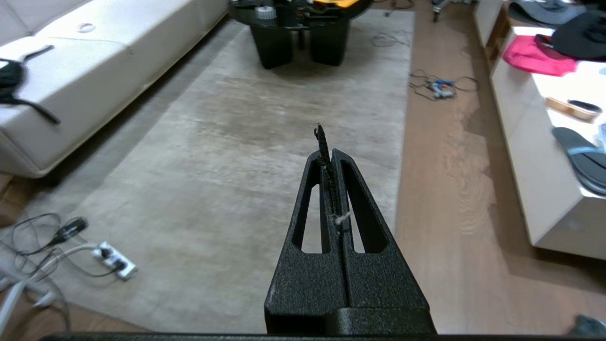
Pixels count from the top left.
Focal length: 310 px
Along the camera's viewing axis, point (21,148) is 1.3 metres out.
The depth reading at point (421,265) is 1.2 metres.
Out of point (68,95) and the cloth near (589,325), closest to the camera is the cloth near (589,325).
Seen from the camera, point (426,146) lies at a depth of 1.6 metres.
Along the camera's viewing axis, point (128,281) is 1.2 metres out.
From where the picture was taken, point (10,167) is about 1.3 metres away.
